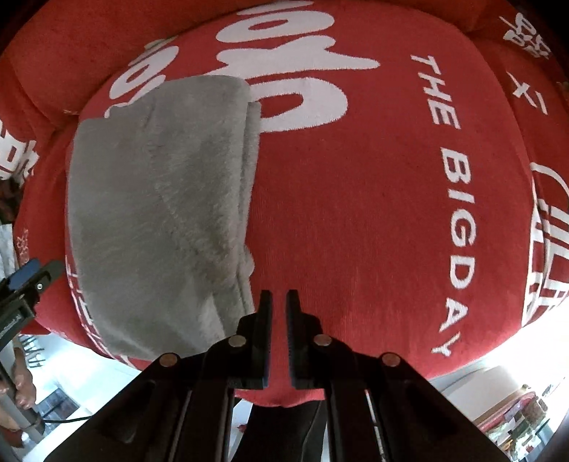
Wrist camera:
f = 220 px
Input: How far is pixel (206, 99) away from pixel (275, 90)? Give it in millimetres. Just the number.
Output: 63
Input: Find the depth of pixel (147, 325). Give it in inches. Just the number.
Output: 6
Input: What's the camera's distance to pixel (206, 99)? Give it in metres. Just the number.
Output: 0.14
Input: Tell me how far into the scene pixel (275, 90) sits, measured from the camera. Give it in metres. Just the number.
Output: 0.17
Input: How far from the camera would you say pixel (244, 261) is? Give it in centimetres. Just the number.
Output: 16
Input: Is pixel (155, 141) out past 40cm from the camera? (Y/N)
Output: N
